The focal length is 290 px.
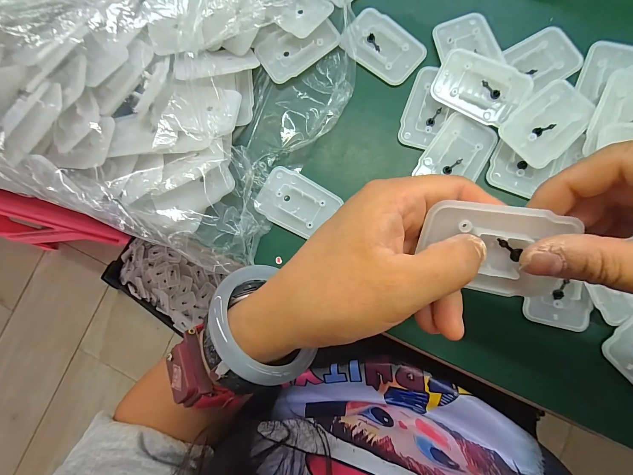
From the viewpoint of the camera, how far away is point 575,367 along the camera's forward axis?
20.6 cm

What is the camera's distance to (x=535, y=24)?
23.8cm

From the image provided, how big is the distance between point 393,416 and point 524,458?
0.11 metres

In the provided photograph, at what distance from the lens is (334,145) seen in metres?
0.25

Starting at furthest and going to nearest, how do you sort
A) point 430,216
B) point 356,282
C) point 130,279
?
point 130,279 > point 430,216 > point 356,282

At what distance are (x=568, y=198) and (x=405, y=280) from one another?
8.2cm

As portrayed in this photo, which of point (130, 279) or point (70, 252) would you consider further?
point (70, 252)

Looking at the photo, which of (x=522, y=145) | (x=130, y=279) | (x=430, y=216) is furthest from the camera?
(x=130, y=279)

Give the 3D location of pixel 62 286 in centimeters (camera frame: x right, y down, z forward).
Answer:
(-101.5, 19.7, 118.0)

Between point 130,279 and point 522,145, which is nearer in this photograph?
point 522,145

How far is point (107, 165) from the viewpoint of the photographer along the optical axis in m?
0.25

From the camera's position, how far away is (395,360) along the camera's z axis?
264mm

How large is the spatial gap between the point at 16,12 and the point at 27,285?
1.38 meters

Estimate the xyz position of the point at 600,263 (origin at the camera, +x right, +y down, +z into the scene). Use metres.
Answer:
(0.110, 0.010, 0.115)

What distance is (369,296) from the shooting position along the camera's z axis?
0.11 meters

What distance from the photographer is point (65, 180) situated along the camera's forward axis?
0.683 ft

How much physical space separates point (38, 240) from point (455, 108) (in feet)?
4.36

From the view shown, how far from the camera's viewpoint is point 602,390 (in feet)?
0.66

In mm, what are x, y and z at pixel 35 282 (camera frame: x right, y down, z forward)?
(-1107, 177, 1163)

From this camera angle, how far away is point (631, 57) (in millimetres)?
221

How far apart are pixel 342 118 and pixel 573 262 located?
18.9 cm

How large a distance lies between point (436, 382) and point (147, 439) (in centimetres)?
22.1

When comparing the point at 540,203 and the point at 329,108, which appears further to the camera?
the point at 329,108
